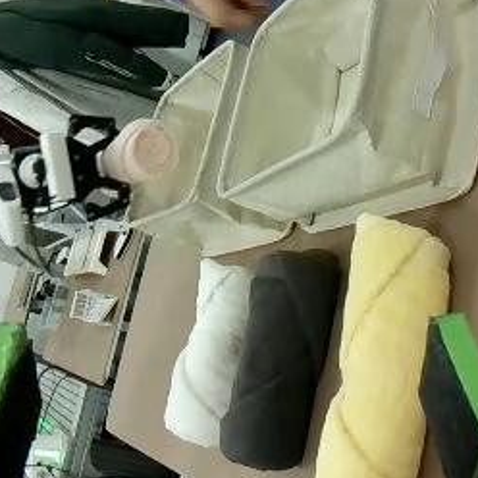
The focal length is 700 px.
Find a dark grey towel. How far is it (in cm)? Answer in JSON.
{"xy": [293, 293], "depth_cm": 65.3}
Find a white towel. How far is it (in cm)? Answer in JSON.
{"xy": [199, 392], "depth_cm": 74.3}
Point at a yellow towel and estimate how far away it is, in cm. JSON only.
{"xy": [371, 444], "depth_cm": 46.5}
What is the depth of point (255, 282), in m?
0.69
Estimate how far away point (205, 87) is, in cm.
99.1
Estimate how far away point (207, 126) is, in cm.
106.6
